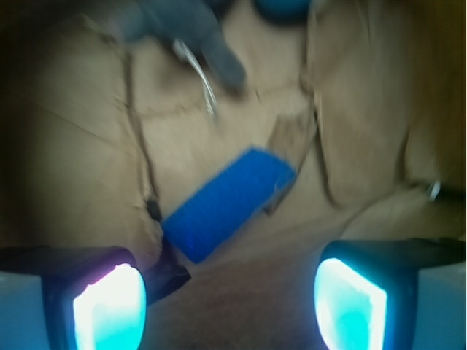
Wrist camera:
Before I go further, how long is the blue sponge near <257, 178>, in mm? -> ~65mm
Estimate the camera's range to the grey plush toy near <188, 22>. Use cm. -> ~10.7cm
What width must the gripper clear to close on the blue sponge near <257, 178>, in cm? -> ~2.6cm
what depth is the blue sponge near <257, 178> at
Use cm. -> ~11.5cm
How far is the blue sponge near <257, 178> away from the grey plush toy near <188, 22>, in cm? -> ~7.9cm
